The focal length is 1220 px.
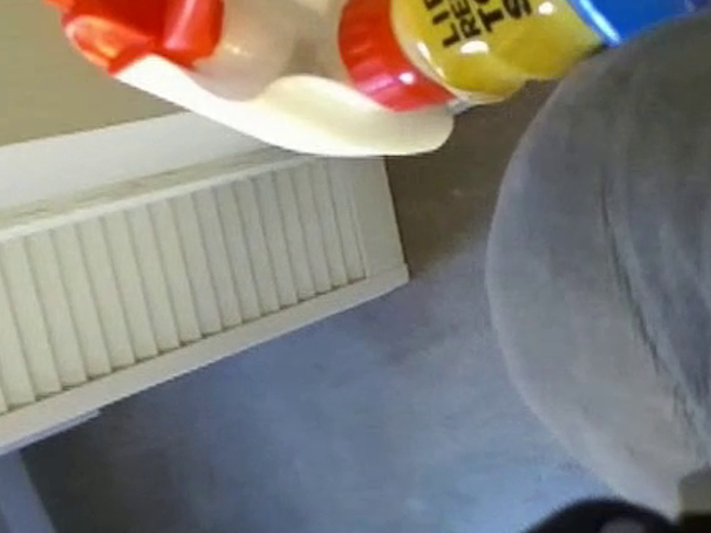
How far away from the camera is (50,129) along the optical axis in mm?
1126

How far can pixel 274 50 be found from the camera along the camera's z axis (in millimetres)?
300

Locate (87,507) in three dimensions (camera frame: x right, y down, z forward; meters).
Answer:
(-0.578, 0.537, 2.855)

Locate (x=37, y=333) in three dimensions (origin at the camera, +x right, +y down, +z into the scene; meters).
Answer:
(-0.351, 0.078, 1.477)

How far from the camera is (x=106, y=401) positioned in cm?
157.3

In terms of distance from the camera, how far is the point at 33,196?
1.325 meters

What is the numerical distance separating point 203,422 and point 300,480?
0.877ft

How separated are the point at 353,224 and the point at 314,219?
86 mm

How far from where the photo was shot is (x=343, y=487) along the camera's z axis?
222.4cm

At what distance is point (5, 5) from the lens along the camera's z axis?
3.791 ft

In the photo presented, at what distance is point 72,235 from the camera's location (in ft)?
4.871

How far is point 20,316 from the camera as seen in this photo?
1.459 meters

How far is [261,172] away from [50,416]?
401 mm

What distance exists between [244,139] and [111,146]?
0.260 m

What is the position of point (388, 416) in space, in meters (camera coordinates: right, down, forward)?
(0.059, 0.255, 2.084)

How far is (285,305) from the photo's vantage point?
1.778m
